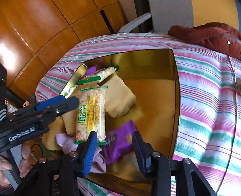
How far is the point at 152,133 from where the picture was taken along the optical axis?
173 millimetres

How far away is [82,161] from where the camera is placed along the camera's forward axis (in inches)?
2.65

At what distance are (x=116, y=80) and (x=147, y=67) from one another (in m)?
0.108

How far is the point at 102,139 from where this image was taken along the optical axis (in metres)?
0.155

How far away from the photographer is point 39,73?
0.654m

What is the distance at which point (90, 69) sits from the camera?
303 millimetres

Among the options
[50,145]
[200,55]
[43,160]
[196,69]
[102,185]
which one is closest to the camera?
[43,160]

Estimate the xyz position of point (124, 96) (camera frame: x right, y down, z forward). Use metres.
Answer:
(0.007, -0.002, 0.188)

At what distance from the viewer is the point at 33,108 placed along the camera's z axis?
0.464 ft

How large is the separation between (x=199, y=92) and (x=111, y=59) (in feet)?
0.795

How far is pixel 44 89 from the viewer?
0.456 metres

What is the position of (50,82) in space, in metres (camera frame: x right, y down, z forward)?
(-0.366, -0.091, 0.474)

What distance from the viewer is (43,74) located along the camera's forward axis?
686mm

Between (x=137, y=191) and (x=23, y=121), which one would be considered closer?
(x=23, y=121)

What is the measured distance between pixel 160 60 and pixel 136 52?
6.5 cm

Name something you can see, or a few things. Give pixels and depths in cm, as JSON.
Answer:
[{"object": "purple snack packet", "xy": [120, 140], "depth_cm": 15.0}]

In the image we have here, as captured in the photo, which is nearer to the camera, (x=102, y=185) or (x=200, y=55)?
(x=102, y=185)

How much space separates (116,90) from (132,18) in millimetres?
1390
